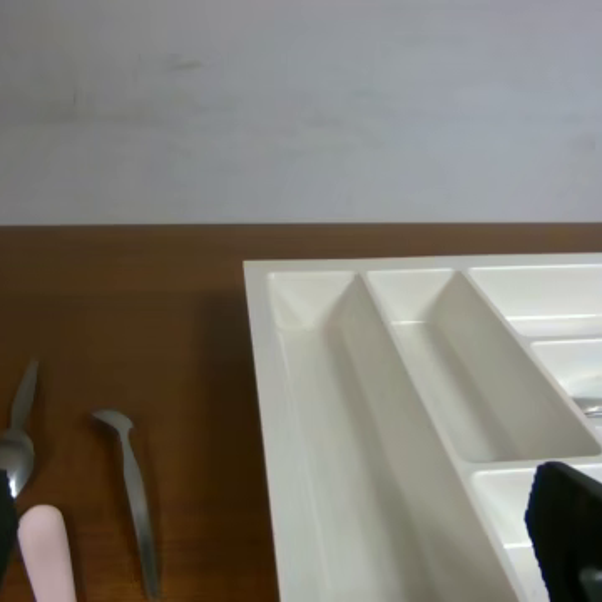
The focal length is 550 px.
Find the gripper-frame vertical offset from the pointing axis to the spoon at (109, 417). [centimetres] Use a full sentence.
In the gripper's own frame, the vertical correction needed to align with the spoon at (109, 417) is 14.6 cm down.
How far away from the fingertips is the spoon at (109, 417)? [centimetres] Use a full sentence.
Right now, the spoon at (109, 417) is 27.5 cm from the gripper tips.
